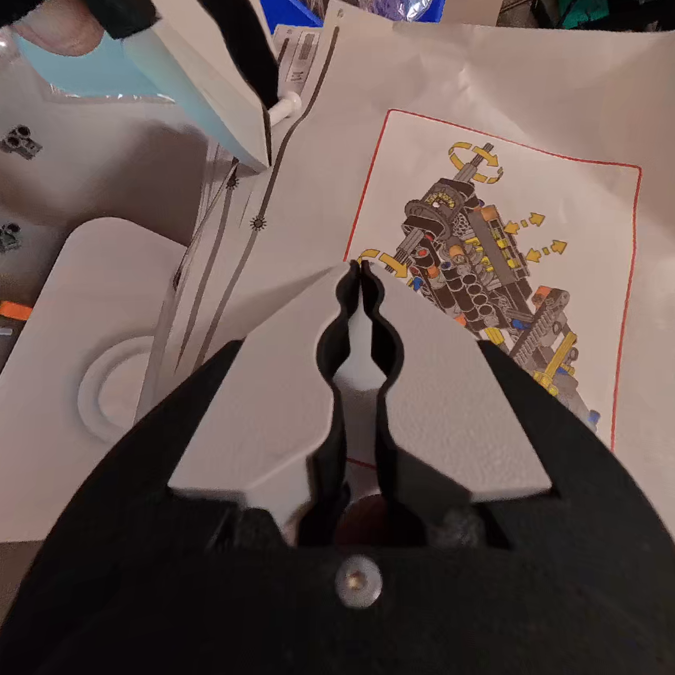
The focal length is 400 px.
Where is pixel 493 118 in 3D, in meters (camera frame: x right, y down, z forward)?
(0.068, -0.094, 0.161)

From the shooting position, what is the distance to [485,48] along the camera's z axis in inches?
6.77

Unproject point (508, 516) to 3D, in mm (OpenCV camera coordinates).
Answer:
(26, 26, 62)

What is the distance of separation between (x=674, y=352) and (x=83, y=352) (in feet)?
1.095

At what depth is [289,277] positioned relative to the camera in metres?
0.142

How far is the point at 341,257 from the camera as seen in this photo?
14.3cm

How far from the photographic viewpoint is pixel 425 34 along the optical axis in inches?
7.06

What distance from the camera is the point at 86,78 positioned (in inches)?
4.81

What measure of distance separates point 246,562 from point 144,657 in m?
0.013

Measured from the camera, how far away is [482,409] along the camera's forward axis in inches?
3.05

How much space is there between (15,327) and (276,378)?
26.6cm

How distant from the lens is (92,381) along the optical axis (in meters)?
0.298

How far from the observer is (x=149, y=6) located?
92 mm

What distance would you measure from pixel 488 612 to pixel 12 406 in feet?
1.049

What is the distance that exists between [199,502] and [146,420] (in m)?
0.022

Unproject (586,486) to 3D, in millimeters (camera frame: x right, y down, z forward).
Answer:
(40, 23, 64)

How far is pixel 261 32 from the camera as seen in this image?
0.141m
